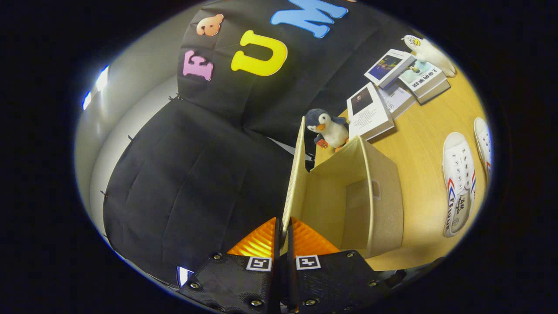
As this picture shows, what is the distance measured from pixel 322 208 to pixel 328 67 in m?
0.761

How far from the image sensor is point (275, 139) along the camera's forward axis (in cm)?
120.5

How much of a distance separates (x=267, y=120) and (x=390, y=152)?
87.8 cm

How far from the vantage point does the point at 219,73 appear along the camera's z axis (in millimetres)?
705

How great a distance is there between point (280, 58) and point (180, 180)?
0.997m

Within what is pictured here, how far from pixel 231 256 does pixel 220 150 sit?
969 millimetres

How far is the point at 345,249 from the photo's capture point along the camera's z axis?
31.7cm

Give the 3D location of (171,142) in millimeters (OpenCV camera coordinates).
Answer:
(-777, -160, 760)

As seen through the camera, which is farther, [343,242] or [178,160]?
[178,160]

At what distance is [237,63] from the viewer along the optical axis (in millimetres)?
635

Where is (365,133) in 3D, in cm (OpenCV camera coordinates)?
(26.7, -10.7, 40.2)

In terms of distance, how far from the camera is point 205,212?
2.317 feet

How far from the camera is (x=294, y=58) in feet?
1.860

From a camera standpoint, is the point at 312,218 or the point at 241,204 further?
the point at 241,204

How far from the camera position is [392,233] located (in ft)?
0.552

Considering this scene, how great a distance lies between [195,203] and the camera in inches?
27.52

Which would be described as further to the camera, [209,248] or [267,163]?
[267,163]
